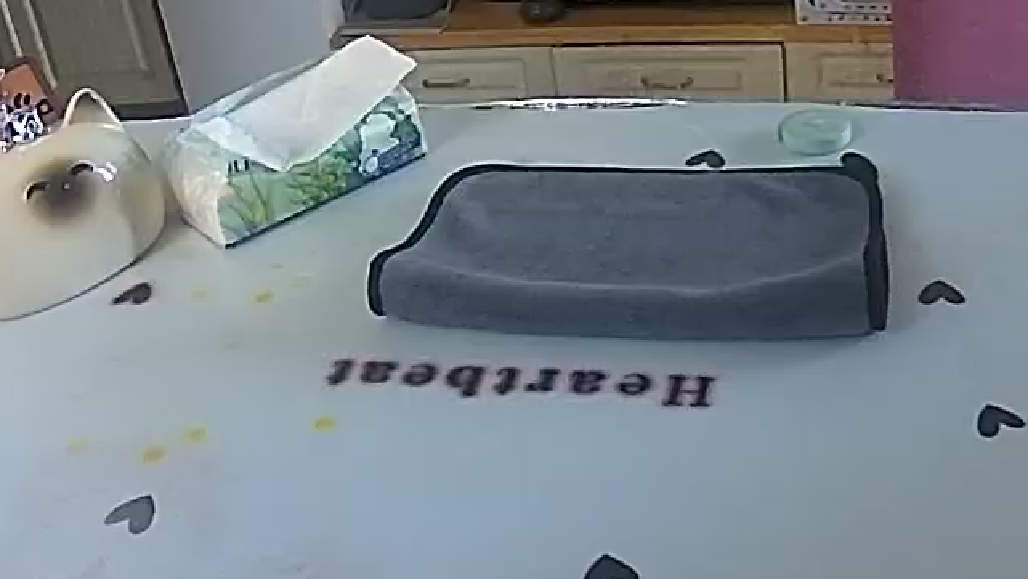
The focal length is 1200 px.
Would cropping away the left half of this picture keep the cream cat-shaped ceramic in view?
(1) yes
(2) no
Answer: 2
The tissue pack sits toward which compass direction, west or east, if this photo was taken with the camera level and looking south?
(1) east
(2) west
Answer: 1
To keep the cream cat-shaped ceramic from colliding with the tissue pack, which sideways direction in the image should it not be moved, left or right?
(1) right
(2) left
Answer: 1
